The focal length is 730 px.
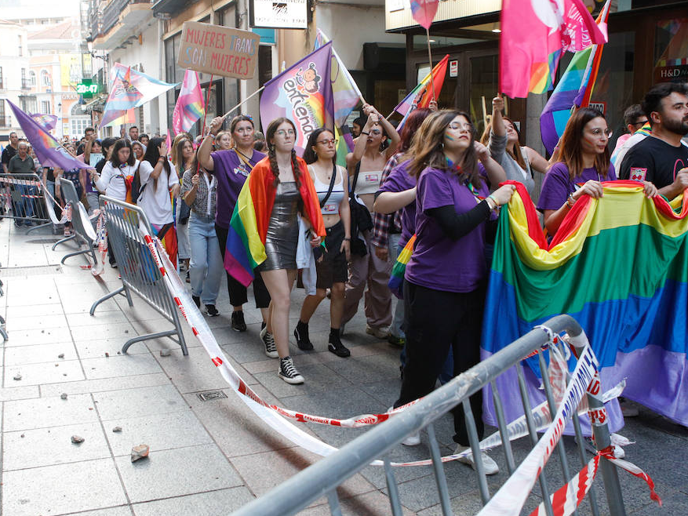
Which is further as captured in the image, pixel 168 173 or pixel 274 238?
pixel 168 173

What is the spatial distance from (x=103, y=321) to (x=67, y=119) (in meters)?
71.1

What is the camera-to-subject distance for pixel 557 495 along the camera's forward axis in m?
2.20

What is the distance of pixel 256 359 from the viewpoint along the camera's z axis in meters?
5.67

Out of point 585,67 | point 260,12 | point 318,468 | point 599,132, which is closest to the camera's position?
point 318,468

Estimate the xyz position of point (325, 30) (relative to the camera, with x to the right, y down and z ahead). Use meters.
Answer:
(-0.35, -4.13, 13.16)

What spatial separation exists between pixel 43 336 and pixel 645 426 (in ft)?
15.5

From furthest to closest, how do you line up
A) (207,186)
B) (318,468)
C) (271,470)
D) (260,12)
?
(260,12), (207,186), (271,470), (318,468)

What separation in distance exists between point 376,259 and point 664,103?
2.40 m

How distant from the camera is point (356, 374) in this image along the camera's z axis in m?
5.28

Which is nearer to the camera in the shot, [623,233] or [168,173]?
[623,233]

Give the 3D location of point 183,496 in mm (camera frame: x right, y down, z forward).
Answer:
(-756, 1125, 3424)

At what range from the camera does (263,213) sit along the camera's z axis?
17.2 feet

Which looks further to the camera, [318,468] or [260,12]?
[260,12]

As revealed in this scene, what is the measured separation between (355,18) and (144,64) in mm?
15704

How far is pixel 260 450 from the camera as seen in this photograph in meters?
3.98

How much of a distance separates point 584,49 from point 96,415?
13.8 feet

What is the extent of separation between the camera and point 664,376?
14.2 feet

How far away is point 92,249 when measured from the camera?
30.7 ft

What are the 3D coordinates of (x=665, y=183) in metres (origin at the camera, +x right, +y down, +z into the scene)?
(1.96, -0.46, 4.61)

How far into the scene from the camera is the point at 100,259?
873cm

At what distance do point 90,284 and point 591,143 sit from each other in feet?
20.3

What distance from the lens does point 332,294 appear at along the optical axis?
19.0 feet
